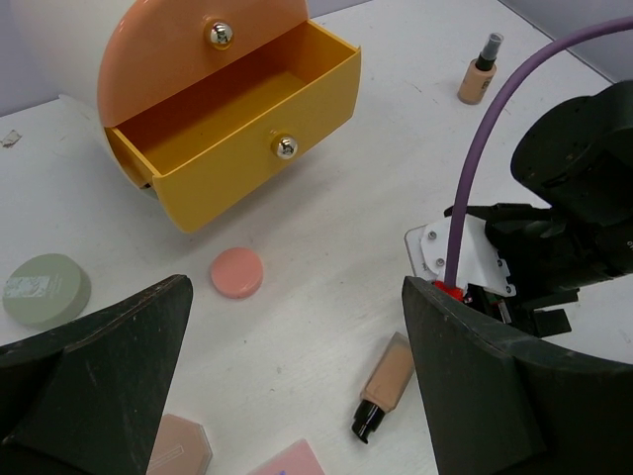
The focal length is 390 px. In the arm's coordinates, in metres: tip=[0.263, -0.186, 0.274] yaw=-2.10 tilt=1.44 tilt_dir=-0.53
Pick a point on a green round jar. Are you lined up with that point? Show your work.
Green round jar: pixel (45, 289)
Spot straight below the gripper: (294, 401)
Offset right in the image ~ -0.257 m
Offset up in the image ~ 0.097 m
Image right, in the arm's axes = (cos(yaw), sin(yaw)) = (cos(-2.10), sin(-2.10)) = (-0.505, -0.863)
Image up, in the arm's axes = (-sin(yaw), cos(yaw)) = (0.863, -0.505)
Move = offset right * image right + offset up * image up = -0.257 * (-0.505, -0.863) + 0.097 * (0.863, -0.505) = (0.213, 0.173) m
Goal = tip + move = (0.263, -0.186) + (0.213, 0.173) = (0.476, -0.013) m
Distance to move = sqrt(0.213**2 + 0.173**2) = 0.274 m
Lined up (within 0.02 m)? 0.274 >= 0.02, so no
